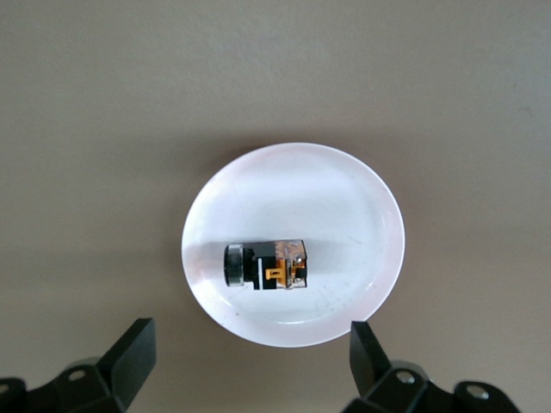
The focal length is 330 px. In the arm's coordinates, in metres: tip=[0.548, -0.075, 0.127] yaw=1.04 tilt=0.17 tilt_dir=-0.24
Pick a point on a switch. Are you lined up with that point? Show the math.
Switch: at (268, 266)
Where the gripper would land: (256, 243)
Gap right in the picture ~ 0.009 m
Gap up in the picture ~ -0.013 m
Picture right, in the arm's axes = (cos(yaw), sin(yaw)) = (cos(1.04), sin(1.04)) = (0.506, 0.862)
Picture up, in the arm's axes = (-sin(yaw), cos(yaw)) = (-0.862, 0.506)
Move = gap right * picture right + gap up * picture up = 0.009 * (0.506, 0.862) + (-0.013) * (-0.862, 0.506) = (0.016, 0.001) m
Target = tip + move = (0.548, -0.075) + (0.016, 0.001) = (0.564, -0.074) m
Length of the move = sqrt(0.016**2 + 0.001**2) = 0.016 m
Lined up (within 0.02 m)? 0.016 < 0.02, so yes
